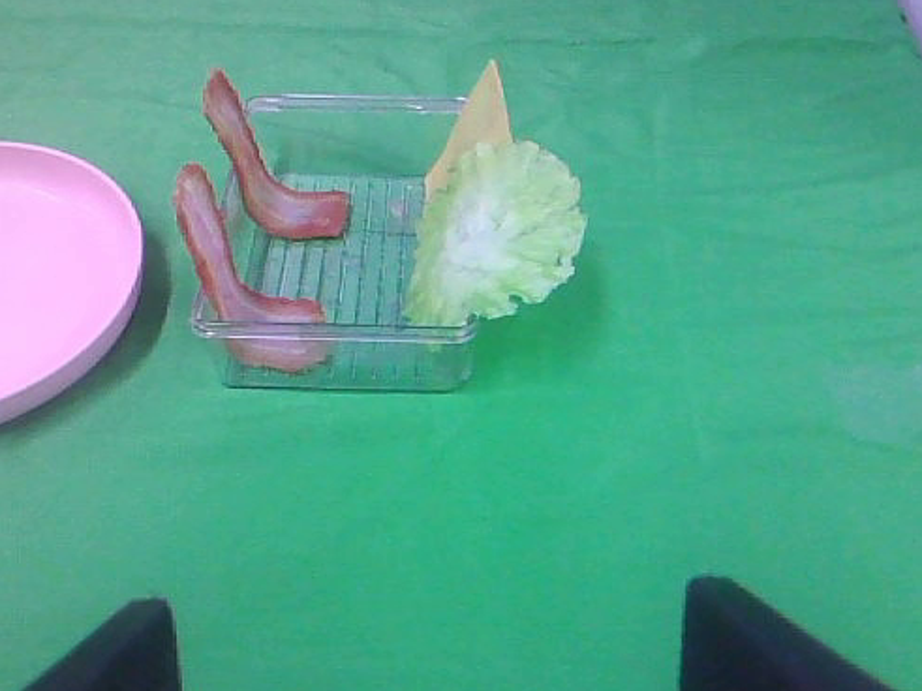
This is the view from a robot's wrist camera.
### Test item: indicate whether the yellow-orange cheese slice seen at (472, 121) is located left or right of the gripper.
Right

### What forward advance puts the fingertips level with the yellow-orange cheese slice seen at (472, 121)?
42.4 centimetres

